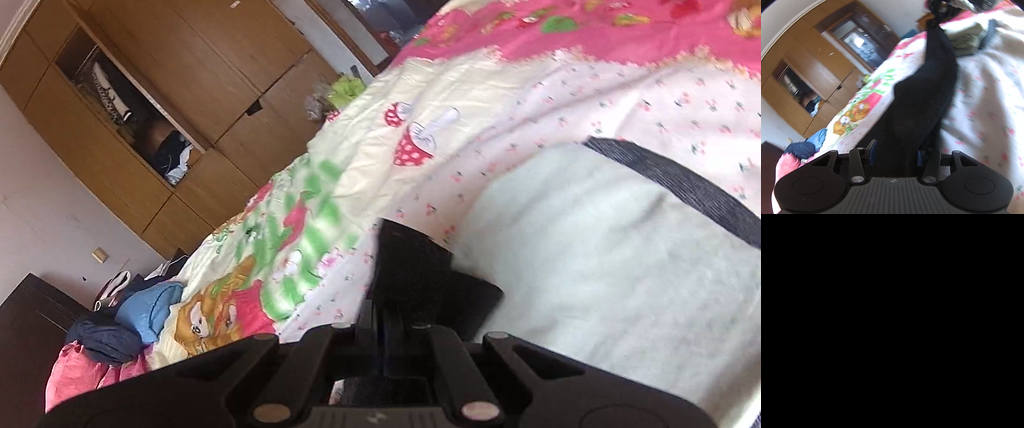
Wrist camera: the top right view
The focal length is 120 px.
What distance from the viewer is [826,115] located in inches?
78.93

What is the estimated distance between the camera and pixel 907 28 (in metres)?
2.06

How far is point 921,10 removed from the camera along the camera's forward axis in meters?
1.48

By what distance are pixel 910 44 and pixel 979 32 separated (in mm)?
668

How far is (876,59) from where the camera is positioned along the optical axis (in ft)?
11.52

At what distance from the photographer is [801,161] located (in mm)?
708

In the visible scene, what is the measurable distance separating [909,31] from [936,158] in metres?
2.61

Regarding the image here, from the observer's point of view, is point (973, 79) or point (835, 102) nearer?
point (973, 79)

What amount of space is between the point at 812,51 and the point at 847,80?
0.92 metres

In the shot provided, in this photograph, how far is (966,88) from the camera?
0.19 metres

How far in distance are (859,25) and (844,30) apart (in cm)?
46.9

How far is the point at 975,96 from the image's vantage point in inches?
6.42

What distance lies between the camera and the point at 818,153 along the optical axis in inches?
22.31

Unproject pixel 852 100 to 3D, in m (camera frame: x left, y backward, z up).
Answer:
(0.341, -0.992, 0.109)

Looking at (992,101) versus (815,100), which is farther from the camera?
(815,100)

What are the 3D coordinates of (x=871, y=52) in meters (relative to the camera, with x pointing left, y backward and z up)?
(0.664, -3.399, 1.849)

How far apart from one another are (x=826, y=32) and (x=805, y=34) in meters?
0.75

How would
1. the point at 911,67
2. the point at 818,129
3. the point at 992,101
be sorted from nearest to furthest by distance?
the point at 992,101, the point at 911,67, the point at 818,129

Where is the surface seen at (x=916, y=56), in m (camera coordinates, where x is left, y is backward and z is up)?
(-0.114, -0.538, 0.272)

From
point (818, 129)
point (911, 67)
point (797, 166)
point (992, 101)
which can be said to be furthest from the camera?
point (818, 129)

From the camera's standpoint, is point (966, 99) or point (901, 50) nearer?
point (966, 99)

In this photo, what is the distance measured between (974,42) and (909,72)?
0.980 feet

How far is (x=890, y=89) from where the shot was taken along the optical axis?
1.684 ft
